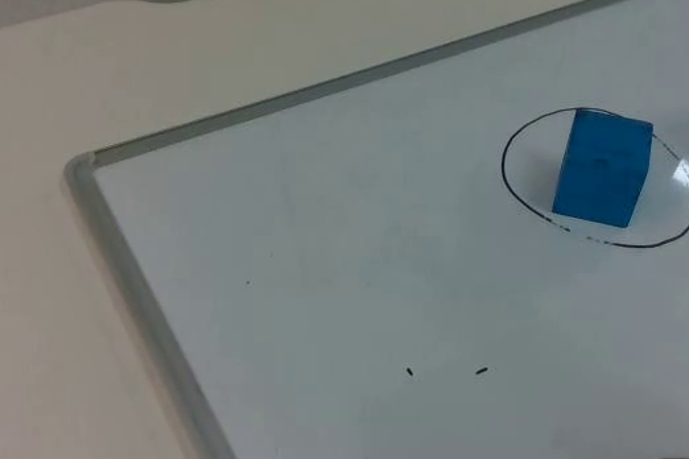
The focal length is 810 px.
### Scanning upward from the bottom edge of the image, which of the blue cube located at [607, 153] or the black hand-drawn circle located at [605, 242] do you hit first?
The black hand-drawn circle

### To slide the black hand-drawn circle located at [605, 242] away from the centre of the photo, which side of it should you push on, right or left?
Left

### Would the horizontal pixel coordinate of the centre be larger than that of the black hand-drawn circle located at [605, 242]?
No

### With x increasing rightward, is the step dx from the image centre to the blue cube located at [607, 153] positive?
Yes

